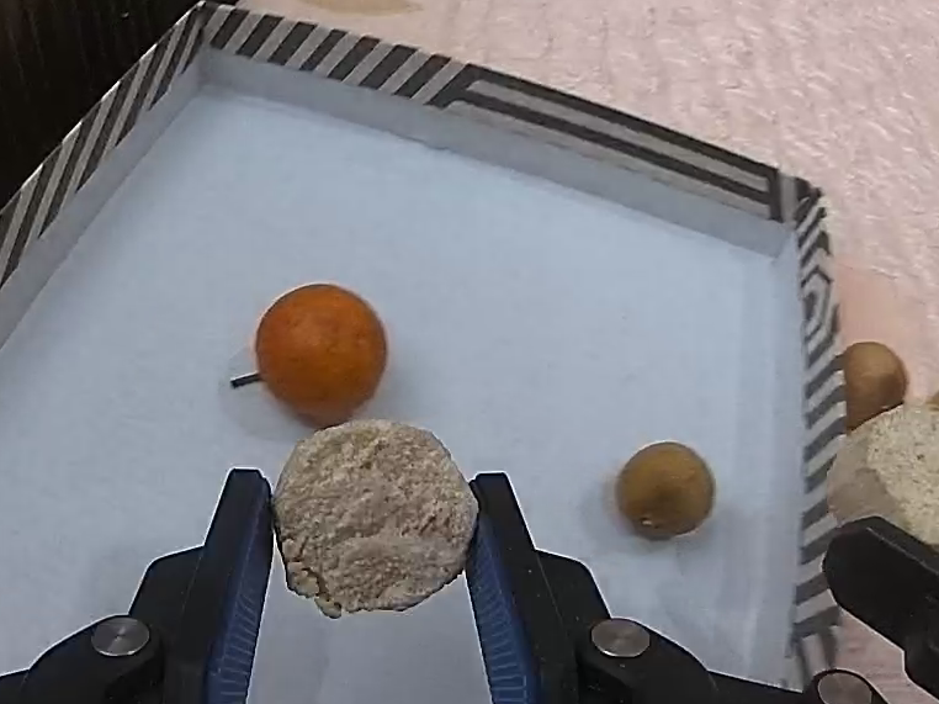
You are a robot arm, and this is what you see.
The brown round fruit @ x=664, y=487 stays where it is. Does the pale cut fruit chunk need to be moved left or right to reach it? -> Right.
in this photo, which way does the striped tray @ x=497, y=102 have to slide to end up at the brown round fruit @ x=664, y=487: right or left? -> Right.
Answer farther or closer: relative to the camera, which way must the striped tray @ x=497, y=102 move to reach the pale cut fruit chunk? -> Closer.
